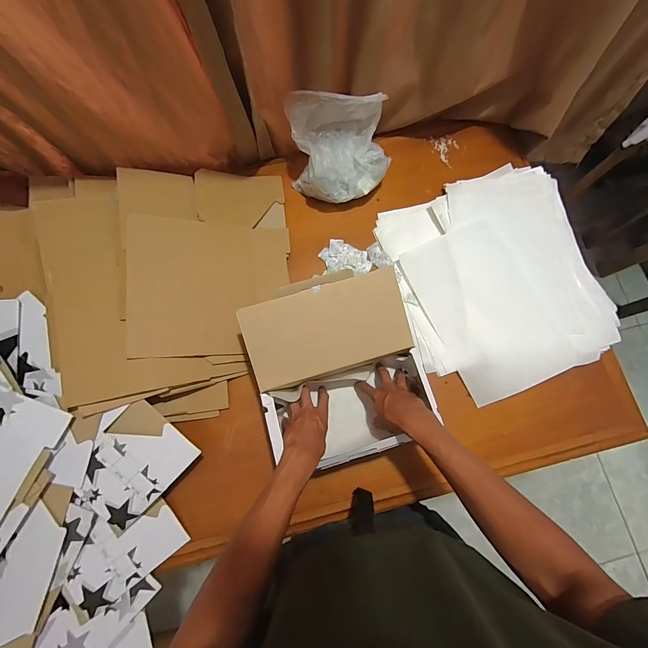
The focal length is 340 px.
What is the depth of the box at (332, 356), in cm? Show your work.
Edge pixels: (309, 279), (365, 457)
Real size ≈ 33.7 cm
Apparent size = √((365 − 309)² + (457 − 279)²) = 187 px
Distance from the camera = focal length × real size ÷ apparent size = 340 × 33.7 ÷ 187 = 61.3 cm
